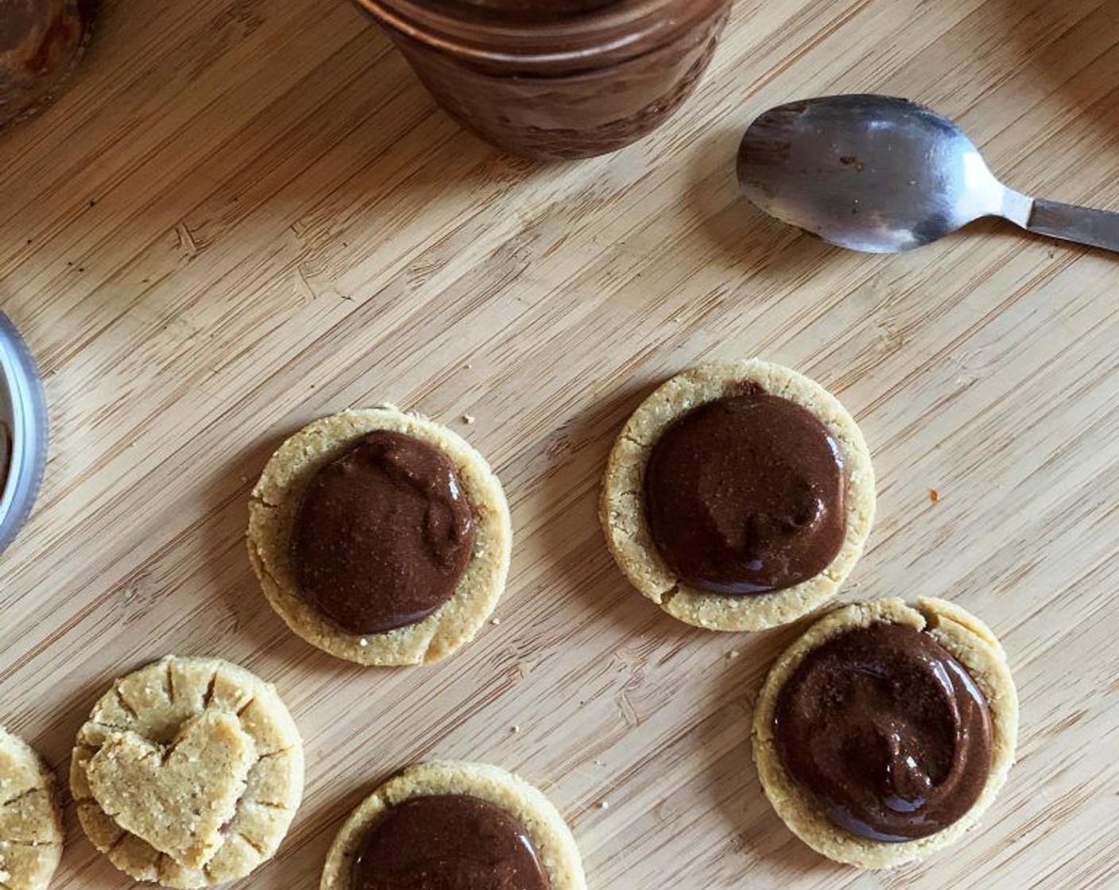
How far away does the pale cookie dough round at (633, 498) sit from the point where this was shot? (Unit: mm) 358 millimeters
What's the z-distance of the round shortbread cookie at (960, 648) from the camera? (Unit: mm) 355 millimeters
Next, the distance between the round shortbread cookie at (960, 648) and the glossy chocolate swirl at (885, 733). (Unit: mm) 24 millimeters
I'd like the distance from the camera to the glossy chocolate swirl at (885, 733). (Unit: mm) 348 millimeters
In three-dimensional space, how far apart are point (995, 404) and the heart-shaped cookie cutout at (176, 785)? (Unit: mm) 187 millimeters
